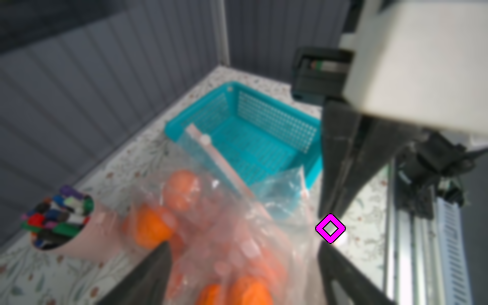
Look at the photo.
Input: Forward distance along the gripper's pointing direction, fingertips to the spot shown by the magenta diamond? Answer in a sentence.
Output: Depth-wise, along the approach, the spot shown by the magenta diamond lies in front of the fingers by 25 mm.
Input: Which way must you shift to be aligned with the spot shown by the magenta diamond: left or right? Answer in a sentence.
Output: Relative to my fingers, the spot shown by the magenta diamond is on my right.
